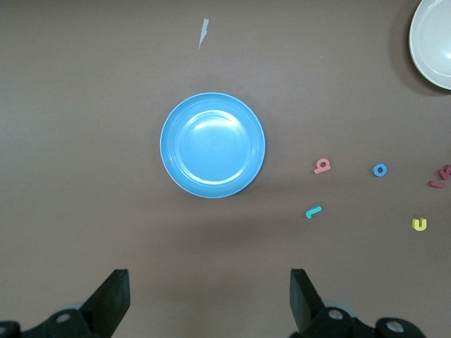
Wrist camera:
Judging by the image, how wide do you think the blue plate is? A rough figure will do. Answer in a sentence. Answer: To fit around the blue plate, the fingers should spread 20 cm.
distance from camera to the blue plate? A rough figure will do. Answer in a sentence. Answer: The blue plate is at a depth of 53 cm.
